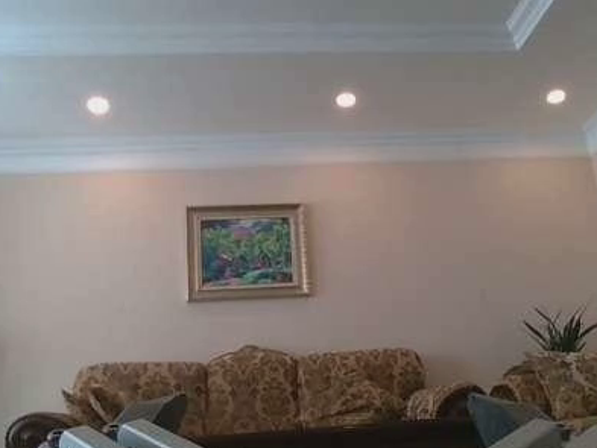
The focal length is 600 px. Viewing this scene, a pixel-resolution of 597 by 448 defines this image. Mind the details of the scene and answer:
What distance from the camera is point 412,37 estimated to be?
322.2cm

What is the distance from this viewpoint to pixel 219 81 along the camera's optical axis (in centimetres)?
339.0

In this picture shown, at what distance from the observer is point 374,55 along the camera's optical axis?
3240mm

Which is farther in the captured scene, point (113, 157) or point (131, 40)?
point (113, 157)

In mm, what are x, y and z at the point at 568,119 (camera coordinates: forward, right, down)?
(4086, 1846, -714)

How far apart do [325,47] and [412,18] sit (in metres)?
0.473

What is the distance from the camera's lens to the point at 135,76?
10.774ft

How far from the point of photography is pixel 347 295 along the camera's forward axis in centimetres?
369.4

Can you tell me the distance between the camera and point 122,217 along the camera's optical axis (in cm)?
374.3

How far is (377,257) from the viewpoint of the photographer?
3.799 m

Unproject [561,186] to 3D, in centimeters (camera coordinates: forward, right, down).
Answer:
(409.4, 181.0, -26.0)

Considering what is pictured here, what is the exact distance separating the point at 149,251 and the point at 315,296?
3.493 ft

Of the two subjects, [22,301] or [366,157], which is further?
[366,157]

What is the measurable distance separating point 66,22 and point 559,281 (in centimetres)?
327.6

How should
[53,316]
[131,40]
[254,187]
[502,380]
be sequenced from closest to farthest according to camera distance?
[502,380] < [131,40] < [53,316] < [254,187]

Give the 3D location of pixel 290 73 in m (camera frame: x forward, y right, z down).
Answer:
(3.359, -0.041, -0.831)

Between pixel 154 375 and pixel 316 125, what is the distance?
6.192 ft

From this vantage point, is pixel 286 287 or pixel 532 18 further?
pixel 286 287

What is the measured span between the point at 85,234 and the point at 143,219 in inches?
14.30

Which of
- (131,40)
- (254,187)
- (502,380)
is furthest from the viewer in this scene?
(254,187)

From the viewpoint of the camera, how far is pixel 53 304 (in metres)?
3.512

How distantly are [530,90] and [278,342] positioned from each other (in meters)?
2.189

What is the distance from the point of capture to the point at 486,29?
3269 millimetres
